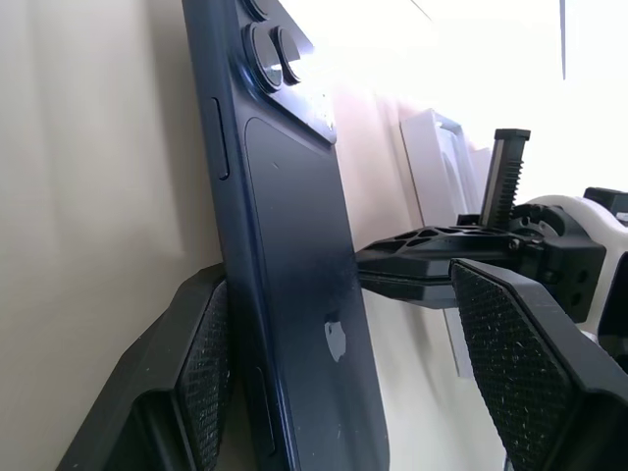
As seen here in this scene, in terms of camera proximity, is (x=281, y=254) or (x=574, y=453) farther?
(x=281, y=254)

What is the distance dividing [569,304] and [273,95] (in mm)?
137

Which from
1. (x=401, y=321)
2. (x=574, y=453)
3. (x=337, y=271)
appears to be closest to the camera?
(x=574, y=453)

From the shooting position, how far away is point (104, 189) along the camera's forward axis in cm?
8.4

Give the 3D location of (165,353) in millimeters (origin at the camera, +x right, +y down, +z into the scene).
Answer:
(-24, 19, 63)

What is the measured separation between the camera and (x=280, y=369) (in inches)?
3.27

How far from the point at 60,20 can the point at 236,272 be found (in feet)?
0.225

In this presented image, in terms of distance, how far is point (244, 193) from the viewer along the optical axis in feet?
0.278

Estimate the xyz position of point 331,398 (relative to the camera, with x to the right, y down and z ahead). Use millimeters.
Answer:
(4, 44, 105)

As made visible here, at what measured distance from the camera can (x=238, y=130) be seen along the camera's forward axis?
8.6 centimetres

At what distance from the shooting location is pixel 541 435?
0.207 feet

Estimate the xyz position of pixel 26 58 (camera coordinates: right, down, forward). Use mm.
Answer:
(-59, -37, 78)

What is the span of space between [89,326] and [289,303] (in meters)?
0.042

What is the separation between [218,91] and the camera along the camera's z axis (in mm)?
86

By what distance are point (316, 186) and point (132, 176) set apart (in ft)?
0.197

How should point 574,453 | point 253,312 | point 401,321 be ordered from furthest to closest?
point 401,321
point 253,312
point 574,453

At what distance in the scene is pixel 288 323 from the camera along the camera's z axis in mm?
90

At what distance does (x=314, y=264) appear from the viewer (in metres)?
0.114

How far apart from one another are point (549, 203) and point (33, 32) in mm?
190

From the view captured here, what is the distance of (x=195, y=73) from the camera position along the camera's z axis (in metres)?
0.088

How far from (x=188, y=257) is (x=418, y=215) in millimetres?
190

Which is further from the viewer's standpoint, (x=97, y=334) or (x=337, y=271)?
(x=337, y=271)

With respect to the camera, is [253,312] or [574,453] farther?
[253,312]
